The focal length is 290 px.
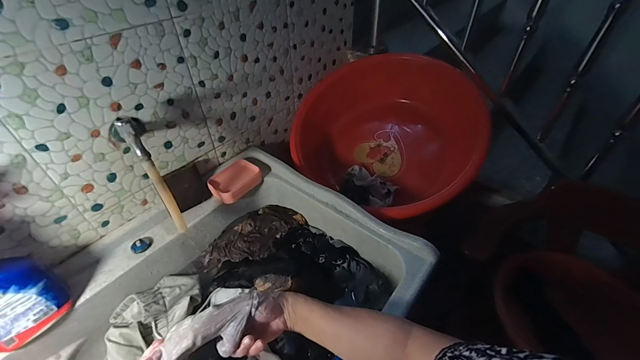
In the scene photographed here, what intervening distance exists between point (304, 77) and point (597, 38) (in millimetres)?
737

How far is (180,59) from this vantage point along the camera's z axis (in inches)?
22.79

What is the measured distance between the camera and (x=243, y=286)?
0.631 meters

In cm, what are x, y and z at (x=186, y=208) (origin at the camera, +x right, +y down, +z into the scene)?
(-32.2, 7.0, 69.7)

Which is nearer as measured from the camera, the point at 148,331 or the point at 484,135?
the point at 148,331

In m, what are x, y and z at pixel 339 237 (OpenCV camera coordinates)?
(0.048, 0.144, 0.720)

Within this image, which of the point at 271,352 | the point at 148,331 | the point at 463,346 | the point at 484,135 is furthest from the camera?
the point at 484,135

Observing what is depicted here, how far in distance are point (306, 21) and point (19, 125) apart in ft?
2.156

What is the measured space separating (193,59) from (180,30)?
57 millimetres

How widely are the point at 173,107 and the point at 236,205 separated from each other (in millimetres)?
280

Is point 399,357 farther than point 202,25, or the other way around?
point 202,25

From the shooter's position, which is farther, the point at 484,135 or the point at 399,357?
the point at 484,135

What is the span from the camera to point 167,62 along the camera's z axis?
0.562m

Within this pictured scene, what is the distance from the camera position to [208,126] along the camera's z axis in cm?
69.8

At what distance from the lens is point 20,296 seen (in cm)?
45.9

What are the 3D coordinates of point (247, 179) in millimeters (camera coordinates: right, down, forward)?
(-186, -2, 742)

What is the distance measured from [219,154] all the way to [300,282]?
0.393 metres

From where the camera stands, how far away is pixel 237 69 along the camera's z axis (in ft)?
2.281

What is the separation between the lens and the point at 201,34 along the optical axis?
590 mm

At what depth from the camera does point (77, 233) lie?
569mm

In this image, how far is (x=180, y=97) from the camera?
0.613 meters

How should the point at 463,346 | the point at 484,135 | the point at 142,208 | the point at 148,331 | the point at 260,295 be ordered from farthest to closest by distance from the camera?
the point at 484,135 > the point at 142,208 > the point at 148,331 > the point at 260,295 > the point at 463,346

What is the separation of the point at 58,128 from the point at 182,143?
0.725 ft
